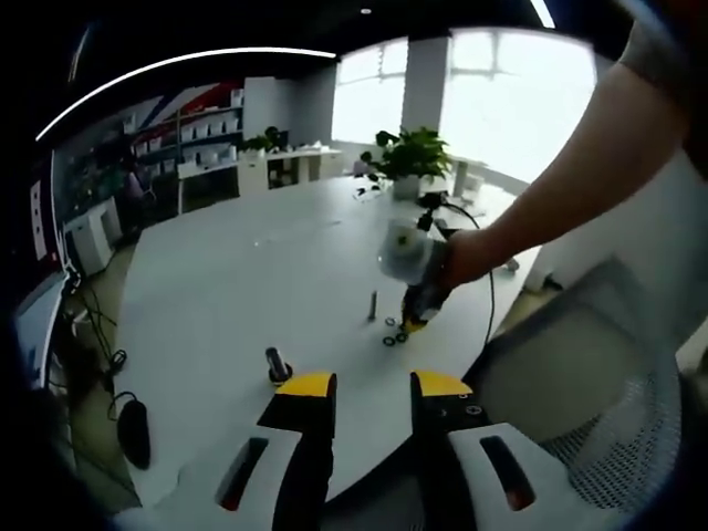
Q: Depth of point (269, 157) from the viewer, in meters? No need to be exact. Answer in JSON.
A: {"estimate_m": 2.8}
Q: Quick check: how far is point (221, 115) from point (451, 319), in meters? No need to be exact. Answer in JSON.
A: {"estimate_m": 5.8}
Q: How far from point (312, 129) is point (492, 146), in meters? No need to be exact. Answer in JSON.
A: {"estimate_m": 3.9}
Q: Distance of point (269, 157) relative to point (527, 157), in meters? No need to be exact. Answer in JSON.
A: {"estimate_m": 3.2}
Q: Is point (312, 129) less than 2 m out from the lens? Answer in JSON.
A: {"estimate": false}
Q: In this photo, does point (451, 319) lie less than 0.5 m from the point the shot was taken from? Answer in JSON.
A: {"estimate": true}
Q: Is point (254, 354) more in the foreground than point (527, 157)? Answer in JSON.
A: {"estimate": true}
